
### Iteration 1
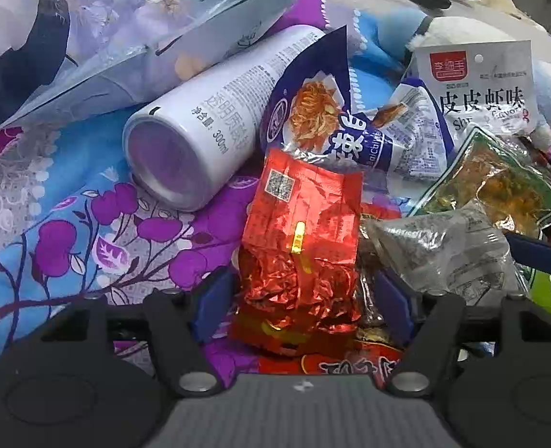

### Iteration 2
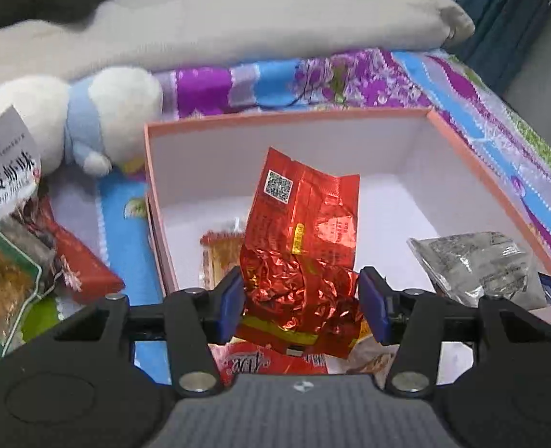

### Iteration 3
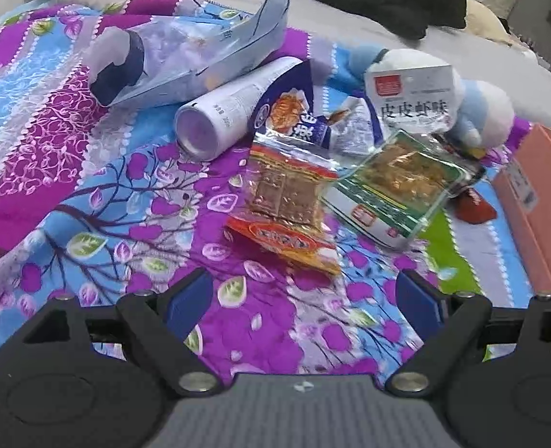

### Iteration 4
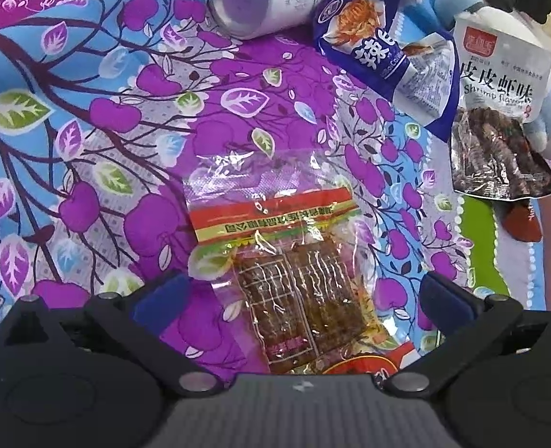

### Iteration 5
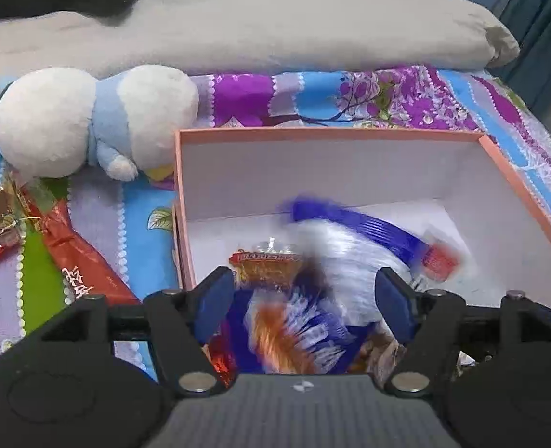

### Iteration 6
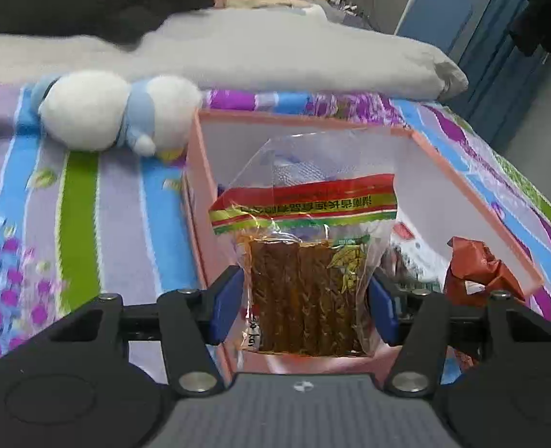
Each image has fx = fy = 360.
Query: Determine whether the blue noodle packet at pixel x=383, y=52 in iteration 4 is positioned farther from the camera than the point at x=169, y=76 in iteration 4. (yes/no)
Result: Yes.
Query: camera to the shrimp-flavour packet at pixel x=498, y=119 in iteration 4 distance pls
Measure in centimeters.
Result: ~27.9 cm.
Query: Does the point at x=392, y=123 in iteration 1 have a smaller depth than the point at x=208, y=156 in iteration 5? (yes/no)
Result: Yes.
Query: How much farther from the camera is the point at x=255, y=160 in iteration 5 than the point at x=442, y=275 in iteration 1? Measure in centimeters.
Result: 13.3 cm.
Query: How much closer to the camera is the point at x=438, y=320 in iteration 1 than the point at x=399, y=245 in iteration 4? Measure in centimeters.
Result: 13.0 cm.
